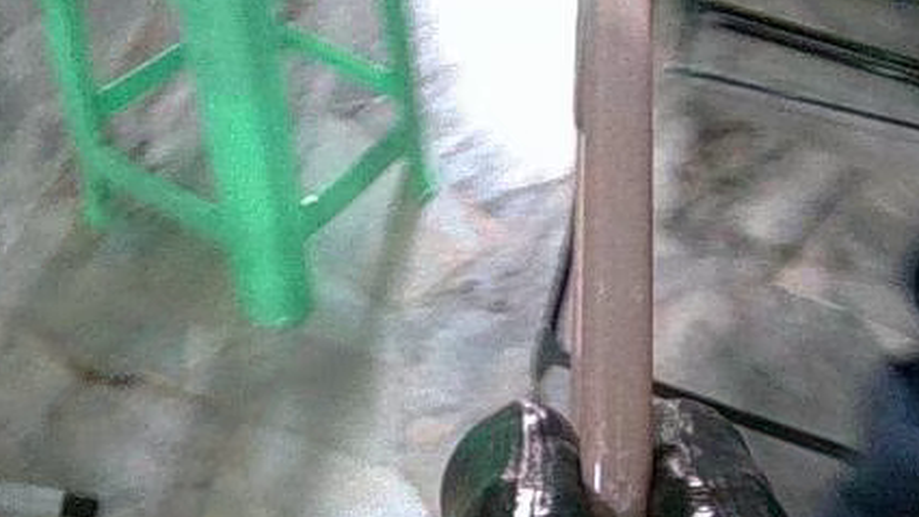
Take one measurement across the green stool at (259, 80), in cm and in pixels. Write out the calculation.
Real span ≈ 35.0 cm
Endpoints: (65, 110), (409, 57)
Span in the image = √((409 − 65)² + (110 − 57)²) = 348 px
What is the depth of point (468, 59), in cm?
123.5
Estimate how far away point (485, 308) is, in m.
0.98
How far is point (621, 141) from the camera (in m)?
0.10
